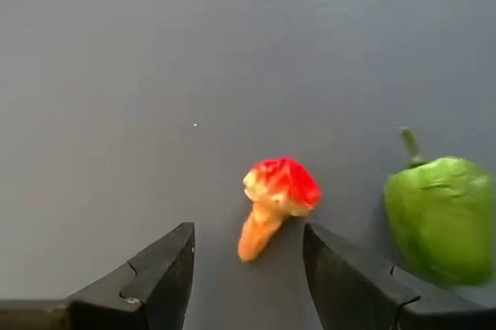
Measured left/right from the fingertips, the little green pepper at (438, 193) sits 53 mm to the right.
